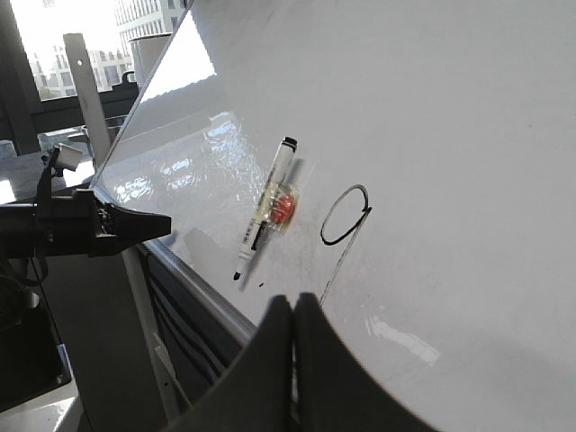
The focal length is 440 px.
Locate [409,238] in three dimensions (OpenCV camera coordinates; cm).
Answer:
(7.8, 2.1, 29.4)

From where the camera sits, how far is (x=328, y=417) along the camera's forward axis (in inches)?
2.46

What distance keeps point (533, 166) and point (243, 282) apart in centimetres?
26.2

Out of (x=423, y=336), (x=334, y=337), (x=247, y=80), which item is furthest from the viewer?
(x=247, y=80)

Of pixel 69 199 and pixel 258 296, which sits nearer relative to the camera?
pixel 258 296

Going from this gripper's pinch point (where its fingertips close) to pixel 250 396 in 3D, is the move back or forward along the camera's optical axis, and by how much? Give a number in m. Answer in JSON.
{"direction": "back", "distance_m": 0.048}

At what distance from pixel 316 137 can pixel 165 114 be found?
17.31 inches

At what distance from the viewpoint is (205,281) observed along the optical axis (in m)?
0.468

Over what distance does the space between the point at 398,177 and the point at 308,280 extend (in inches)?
4.20

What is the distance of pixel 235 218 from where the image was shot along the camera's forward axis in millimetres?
470

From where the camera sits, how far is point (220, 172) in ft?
1.765

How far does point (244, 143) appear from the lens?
1.699ft

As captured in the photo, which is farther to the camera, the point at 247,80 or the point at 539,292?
the point at 247,80

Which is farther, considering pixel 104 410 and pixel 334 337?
pixel 104 410

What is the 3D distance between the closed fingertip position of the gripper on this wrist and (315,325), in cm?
2.6

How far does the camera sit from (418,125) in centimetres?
32.5

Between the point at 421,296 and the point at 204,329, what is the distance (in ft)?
0.873

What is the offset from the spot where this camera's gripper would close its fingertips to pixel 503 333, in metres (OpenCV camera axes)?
(0.109, 0.034, 0.112)

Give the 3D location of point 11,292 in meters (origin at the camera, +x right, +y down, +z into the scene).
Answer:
(-0.271, 0.082, 0.429)

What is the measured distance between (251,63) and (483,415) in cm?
48.3

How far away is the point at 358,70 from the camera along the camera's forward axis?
0.402m

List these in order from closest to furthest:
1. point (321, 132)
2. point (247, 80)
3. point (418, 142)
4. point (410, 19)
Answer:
point (418, 142)
point (410, 19)
point (321, 132)
point (247, 80)

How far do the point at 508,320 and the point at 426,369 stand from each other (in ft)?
0.178

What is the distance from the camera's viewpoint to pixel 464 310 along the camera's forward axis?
0.814ft

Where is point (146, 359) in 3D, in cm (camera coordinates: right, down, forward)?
(-34.7, 36.5, 106.1)

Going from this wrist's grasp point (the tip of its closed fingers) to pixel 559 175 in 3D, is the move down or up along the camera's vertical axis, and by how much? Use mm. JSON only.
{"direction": "up", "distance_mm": 48}

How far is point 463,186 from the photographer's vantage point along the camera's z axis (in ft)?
0.911
